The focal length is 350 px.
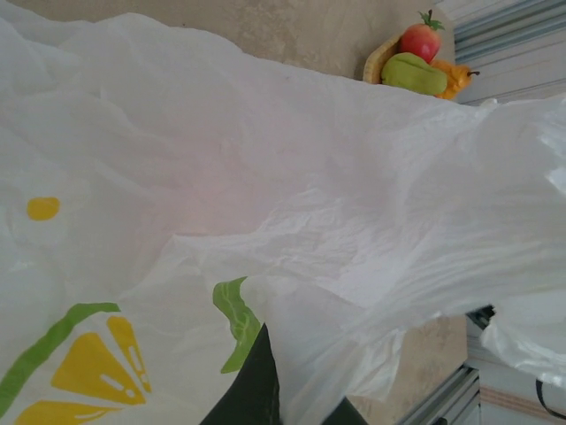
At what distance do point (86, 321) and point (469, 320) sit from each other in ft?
2.555

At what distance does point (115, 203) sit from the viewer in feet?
0.728

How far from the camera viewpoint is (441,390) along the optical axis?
0.607 metres

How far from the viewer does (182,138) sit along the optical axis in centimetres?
25.9

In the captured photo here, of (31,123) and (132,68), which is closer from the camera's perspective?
(31,123)

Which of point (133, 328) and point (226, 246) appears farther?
point (226, 246)

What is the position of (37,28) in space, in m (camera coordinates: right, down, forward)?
(-0.144, -0.108, 0.203)

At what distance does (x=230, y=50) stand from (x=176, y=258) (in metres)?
0.185

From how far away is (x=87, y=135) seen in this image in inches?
8.48

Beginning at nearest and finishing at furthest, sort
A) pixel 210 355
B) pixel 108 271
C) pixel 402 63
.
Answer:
pixel 108 271 < pixel 210 355 < pixel 402 63

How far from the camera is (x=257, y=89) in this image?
30.0 centimetres

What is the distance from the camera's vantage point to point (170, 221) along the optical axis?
245 mm

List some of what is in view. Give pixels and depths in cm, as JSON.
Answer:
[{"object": "woven tray", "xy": [379, 62], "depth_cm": 45.4}]

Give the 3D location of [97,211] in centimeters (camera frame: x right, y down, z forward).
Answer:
(-11.3, 0.1, 21.4)

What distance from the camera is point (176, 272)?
0.237 meters

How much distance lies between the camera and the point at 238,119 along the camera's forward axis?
286 millimetres

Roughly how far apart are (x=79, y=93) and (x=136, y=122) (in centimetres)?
3.8

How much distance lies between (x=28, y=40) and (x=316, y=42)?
0.942 ft
